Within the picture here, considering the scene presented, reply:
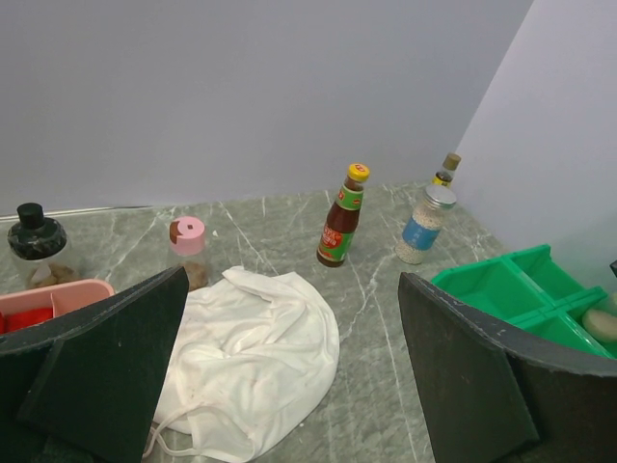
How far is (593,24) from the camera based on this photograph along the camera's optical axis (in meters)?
0.657

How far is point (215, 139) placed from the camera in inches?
26.29

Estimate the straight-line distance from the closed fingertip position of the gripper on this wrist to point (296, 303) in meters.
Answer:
0.423

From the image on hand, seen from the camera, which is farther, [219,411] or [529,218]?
[529,218]

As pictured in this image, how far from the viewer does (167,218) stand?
68.1 cm

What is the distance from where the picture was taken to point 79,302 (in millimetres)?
458

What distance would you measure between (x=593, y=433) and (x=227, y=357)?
0.464 m

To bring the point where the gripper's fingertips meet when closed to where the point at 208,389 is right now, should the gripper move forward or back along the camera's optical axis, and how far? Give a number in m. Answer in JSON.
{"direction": "forward", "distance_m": 0.291}

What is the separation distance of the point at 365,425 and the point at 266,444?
12.8 cm

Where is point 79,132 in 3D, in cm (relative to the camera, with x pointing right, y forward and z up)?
(-35.0, 57.4, 15.5)

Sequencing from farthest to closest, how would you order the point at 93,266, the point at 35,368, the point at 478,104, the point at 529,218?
1. the point at 478,104
2. the point at 529,218
3. the point at 93,266
4. the point at 35,368

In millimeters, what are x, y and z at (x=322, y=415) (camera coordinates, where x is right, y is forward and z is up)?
(19, 471, -227)

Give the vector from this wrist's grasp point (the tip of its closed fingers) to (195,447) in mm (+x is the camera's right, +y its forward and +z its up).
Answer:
(-116, 257, -214)

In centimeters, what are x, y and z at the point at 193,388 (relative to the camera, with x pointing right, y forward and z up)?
(-13.3, 43.8, -18.0)

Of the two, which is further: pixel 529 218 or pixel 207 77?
pixel 529 218

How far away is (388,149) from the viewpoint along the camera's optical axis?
0.855m

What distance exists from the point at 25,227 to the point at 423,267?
62.8 cm

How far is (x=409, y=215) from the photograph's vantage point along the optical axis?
84.7 cm

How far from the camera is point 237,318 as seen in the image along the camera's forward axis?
0.530m

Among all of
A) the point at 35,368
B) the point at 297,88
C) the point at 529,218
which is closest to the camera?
the point at 35,368

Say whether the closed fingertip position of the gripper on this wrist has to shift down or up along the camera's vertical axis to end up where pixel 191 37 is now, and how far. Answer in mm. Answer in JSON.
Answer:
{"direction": "up", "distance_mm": 303}

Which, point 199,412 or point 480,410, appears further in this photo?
point 199,412

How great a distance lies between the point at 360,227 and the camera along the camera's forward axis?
77.9cm

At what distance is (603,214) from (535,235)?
13.6 cm

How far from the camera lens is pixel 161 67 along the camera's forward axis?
55.5 cm

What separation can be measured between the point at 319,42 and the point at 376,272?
0.406m

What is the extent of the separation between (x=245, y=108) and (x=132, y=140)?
7.60 inches
